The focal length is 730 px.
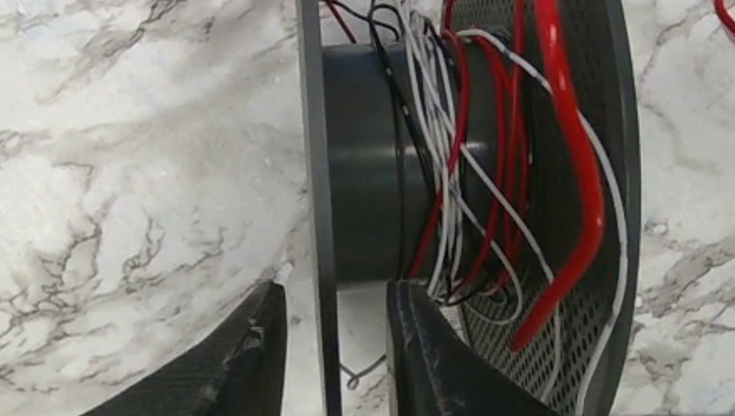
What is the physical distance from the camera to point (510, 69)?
0.20 m

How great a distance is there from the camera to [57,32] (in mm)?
327

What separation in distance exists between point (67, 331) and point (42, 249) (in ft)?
0.13

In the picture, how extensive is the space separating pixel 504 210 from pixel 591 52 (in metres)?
0.05

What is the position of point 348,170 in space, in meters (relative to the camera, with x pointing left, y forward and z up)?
(0.005, 0.203, 0.011)

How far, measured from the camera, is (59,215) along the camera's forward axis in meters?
0.33

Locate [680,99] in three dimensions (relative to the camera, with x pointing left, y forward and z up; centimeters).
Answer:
(-15.3, 35.3, 5.3)

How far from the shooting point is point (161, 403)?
0.279ft

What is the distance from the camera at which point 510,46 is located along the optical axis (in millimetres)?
196

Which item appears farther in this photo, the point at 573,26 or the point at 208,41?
the point at 208,41

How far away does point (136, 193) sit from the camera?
13.10 inches

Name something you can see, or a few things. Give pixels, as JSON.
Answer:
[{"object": "red cable", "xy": [573, 131]}]

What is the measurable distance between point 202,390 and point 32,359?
0.919 feet

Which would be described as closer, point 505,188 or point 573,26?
point 573,26

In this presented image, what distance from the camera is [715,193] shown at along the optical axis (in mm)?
356

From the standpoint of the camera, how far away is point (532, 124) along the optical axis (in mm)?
192

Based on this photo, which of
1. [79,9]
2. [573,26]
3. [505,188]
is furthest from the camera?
[79,9]

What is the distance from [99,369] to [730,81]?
1.090 ft
